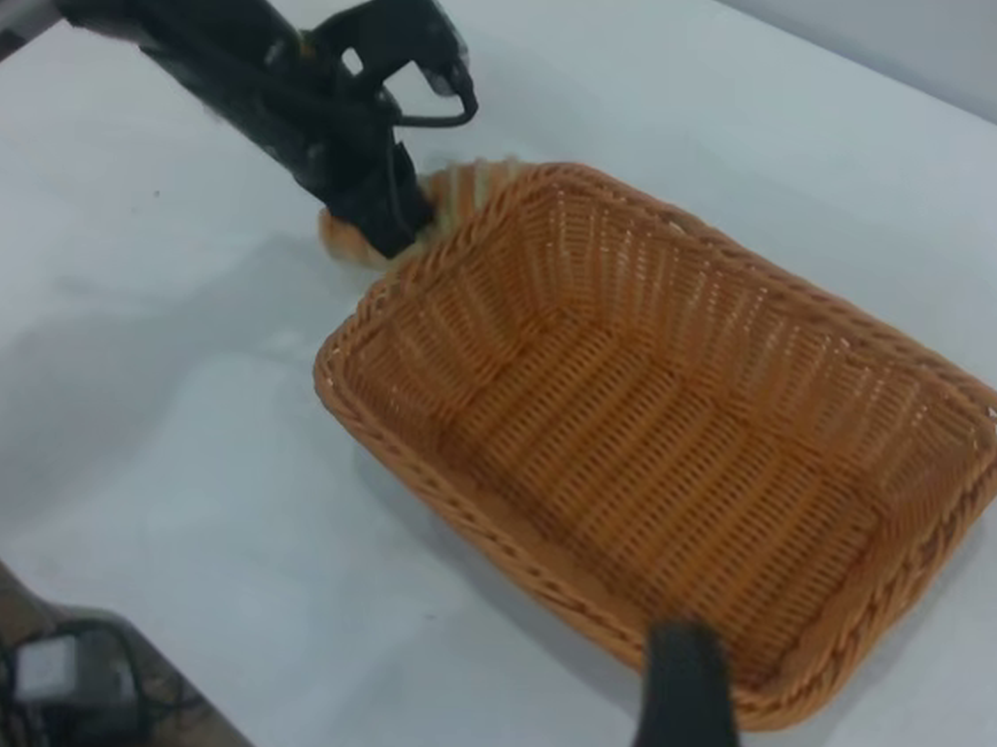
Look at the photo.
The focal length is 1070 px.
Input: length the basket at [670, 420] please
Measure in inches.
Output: 11.6 in
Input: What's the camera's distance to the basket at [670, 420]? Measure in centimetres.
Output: 57.9 cm
